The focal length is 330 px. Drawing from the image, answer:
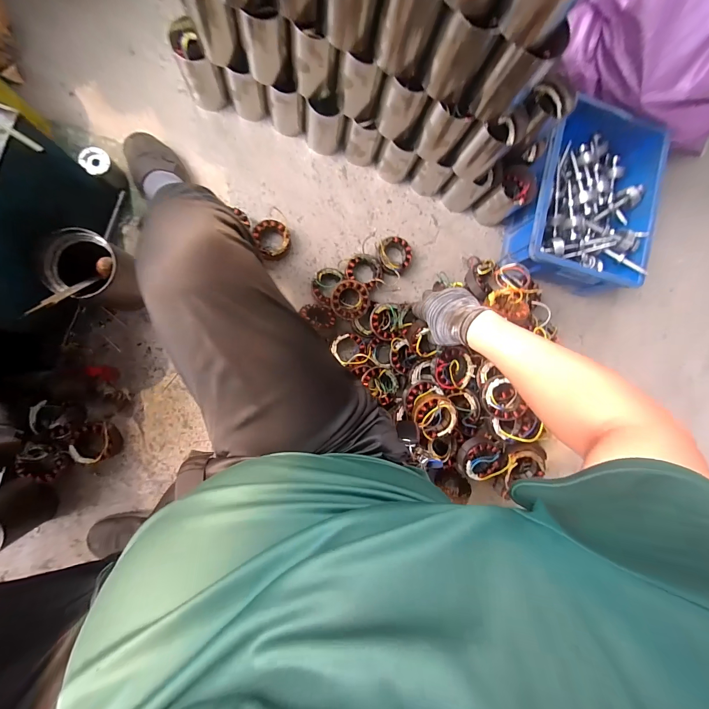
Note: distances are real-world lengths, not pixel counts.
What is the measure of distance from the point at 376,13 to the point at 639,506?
707 millimetres

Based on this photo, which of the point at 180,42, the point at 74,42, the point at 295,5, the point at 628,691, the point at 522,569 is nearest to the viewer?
the point at 628,691

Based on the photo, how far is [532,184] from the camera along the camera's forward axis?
0.769 metres

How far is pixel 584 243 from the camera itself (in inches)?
31.02

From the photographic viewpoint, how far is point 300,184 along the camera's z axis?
0.789 metres

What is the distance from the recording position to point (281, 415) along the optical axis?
37.1 cm

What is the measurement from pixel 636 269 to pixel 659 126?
1.178ft

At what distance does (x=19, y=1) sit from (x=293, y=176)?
64.6cm

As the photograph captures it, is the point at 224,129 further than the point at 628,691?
Yes

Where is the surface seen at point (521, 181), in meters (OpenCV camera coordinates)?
(0.399, -0.412, 0.783)

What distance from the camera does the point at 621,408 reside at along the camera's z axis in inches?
12.93

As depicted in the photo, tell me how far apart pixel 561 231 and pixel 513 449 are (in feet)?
1.707

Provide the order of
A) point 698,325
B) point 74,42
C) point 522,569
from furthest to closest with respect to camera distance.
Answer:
point 698,325 → point 74,42 → point 522,569

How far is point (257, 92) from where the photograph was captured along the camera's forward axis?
70.4 cm

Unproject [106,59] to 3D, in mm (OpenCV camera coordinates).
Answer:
(-548, -650, 723)

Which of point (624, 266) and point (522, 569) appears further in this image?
point (624, 266)

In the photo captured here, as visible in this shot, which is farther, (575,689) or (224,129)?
(224,129)

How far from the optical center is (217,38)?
23.81 inches

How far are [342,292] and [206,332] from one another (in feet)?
1.552

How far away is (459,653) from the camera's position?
0.151 meters

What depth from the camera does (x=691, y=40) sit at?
688mm

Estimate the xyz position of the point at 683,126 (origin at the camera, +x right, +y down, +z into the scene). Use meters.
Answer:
(0.790, -0.547, 0.787)

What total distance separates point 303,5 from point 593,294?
2.879ft
